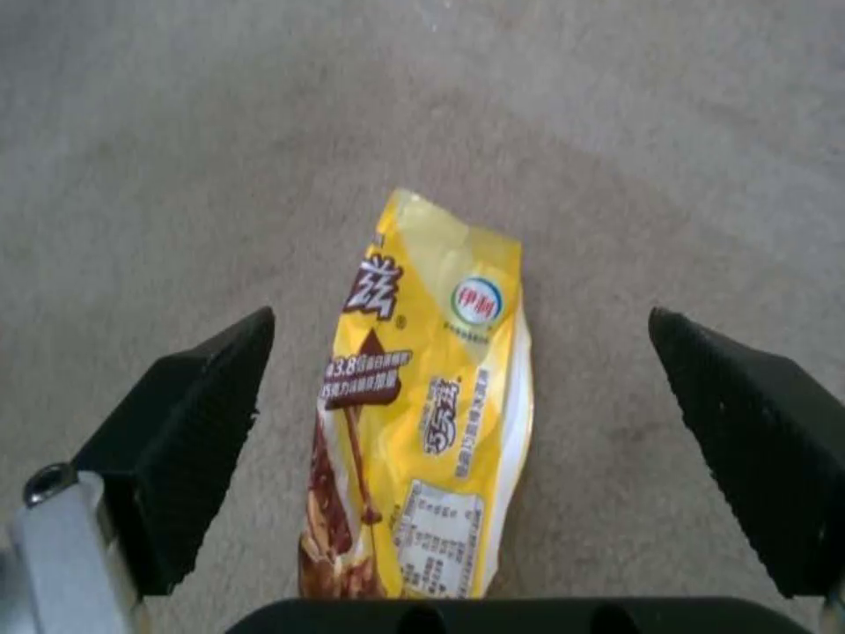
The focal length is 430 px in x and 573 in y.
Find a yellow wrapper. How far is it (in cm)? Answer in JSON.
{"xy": [427, 399], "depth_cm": 17.5}
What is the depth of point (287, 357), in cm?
20.9
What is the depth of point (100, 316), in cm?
22.7
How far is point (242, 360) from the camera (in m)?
0.10
